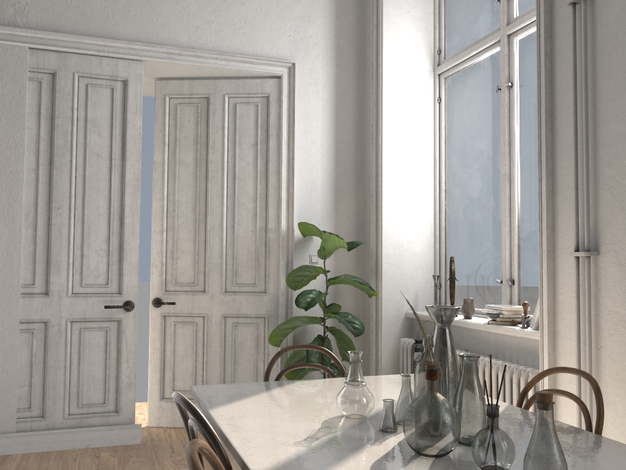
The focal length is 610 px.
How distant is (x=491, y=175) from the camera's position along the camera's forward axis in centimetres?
423

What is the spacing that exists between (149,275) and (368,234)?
41.7 metres

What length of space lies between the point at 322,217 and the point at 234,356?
132 cm

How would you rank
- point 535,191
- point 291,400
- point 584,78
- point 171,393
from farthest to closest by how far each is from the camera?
point 171,393
point 535,191
point 584,78
point 291,400

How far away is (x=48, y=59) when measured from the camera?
4321 mm

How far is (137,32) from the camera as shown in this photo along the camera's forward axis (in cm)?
451

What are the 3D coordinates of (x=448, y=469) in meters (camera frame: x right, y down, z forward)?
(0.34, 0.59, 1.54)

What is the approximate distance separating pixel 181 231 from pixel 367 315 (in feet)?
5.43

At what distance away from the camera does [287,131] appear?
4859 millimetres

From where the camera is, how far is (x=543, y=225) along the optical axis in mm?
2977

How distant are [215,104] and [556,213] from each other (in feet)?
9.72

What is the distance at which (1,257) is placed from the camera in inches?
163

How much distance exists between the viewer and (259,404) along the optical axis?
223cm

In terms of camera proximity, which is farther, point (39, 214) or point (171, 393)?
point (171, 393)

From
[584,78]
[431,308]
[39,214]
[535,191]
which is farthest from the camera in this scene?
[39,214]

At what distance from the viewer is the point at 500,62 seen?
4134 millimetres

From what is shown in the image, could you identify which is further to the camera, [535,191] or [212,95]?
[212,95]

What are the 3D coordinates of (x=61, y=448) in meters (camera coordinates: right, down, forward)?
(-1.74, 1.48, 4.19)

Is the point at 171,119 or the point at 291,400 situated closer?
the point at 291,400

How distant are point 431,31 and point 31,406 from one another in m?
4.14

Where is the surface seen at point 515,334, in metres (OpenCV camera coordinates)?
(1.16, 0.57, 3.48)

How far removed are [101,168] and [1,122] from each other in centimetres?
72

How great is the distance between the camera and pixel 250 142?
4.89 m
